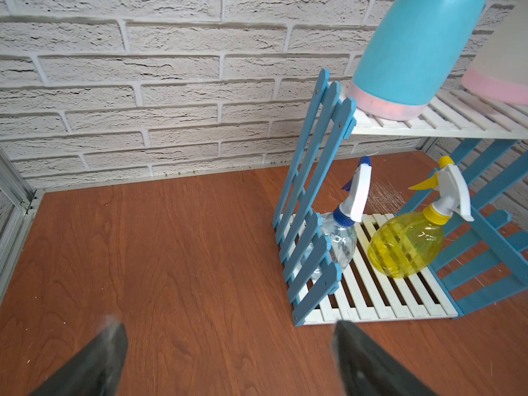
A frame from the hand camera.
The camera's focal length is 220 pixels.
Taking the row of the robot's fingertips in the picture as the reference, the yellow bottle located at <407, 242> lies above it.
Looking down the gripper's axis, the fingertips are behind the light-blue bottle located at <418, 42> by 17.5 cm.
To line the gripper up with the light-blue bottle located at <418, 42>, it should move 16.6 cm to the right and 12.0 cm up.
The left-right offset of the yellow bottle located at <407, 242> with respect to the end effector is 29.7 cm to the right.
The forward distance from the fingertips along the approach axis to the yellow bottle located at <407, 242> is 24.6 cm.
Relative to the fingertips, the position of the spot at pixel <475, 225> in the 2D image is higher.
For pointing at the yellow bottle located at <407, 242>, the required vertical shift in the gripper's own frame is down.
